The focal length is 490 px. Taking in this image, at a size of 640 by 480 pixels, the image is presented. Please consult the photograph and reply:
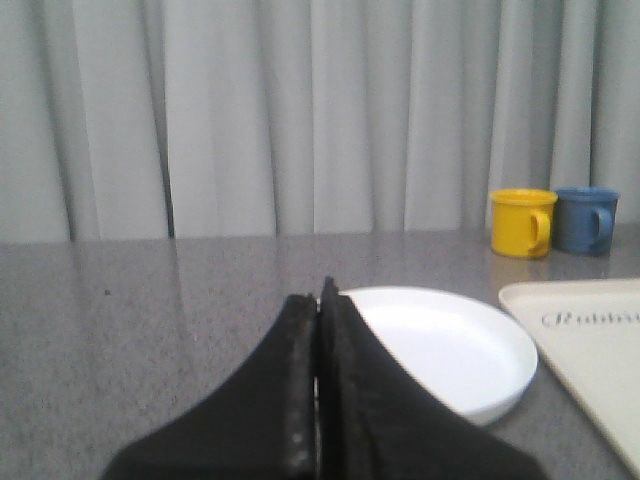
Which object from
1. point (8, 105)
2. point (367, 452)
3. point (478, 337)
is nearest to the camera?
point (367, 452)

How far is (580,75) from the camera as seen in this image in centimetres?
68.9

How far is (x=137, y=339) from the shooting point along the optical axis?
1.388 ft

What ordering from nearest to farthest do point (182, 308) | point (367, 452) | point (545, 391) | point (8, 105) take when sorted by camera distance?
point (367, 452) → point (545, 391) → point (182, 308) → point (8, 105)

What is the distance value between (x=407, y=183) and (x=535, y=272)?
0.781ft

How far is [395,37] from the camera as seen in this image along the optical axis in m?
0.687

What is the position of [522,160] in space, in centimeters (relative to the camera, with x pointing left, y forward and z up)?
(-29.5, 72.1, 8.4)

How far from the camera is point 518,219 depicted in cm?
58.8

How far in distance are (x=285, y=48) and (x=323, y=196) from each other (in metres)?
0.216

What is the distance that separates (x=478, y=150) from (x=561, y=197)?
0.156 m

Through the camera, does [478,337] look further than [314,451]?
Yes

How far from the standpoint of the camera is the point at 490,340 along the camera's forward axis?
1.272 feet

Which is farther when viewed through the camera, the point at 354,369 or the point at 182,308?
the point at 182,308

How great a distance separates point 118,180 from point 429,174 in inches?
17.93

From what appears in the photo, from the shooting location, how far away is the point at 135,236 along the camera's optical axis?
2.432 ft

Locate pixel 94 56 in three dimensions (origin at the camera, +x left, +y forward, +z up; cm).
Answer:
(30.8, 67.3, 22.0)

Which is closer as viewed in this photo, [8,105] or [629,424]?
[629,424]

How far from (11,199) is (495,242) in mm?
681

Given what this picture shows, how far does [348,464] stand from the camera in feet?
0.228

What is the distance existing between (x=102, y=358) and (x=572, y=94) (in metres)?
0.673

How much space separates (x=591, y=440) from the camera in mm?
279

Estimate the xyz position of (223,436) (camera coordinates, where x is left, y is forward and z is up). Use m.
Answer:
(0.012, 0.061, -0.027)

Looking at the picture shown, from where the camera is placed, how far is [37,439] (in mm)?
298
